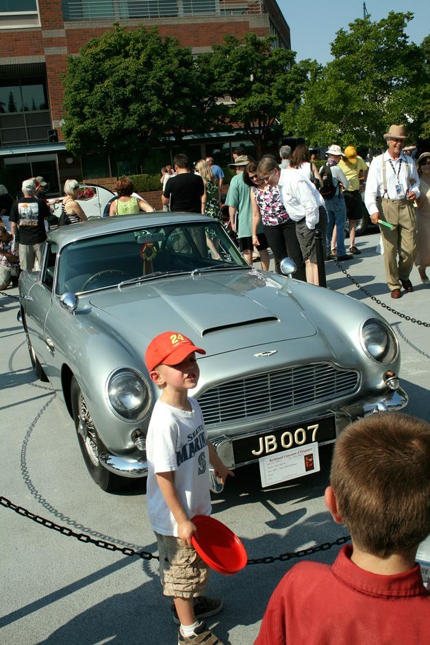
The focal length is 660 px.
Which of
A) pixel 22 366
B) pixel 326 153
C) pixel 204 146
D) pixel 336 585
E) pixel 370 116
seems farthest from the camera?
pixel 204 146

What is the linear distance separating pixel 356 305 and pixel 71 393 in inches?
80.7

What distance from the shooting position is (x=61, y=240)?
5.68 m

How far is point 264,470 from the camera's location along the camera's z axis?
3643 millimetres

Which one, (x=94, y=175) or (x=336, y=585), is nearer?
(x=336, y=585)

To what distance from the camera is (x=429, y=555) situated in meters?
2.36

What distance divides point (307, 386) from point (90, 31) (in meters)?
33.0

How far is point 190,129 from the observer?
3238cm

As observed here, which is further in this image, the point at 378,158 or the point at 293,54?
the point at 293,54

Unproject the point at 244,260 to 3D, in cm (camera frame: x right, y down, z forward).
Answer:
(25, -53, 573)

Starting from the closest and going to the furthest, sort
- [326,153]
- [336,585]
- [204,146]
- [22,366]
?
1. [336,585]
2. [22,366]
3. [326,153]
4. [204,146]

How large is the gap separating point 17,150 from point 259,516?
99.2 feet

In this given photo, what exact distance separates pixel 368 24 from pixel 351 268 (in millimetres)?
24916

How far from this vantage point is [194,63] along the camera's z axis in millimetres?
31906

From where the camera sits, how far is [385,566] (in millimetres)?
1429

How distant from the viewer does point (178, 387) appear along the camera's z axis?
2.65 metres

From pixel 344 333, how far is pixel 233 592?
1.84 metres

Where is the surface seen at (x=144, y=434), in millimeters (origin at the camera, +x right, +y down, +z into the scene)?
(-394, 628, 3729)

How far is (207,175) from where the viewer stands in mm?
10977

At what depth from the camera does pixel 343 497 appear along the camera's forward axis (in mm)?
1468

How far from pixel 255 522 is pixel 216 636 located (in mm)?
962

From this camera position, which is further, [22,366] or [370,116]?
[370,116]

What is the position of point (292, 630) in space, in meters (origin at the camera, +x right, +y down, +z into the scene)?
(0.18, 0.71, 1.52)
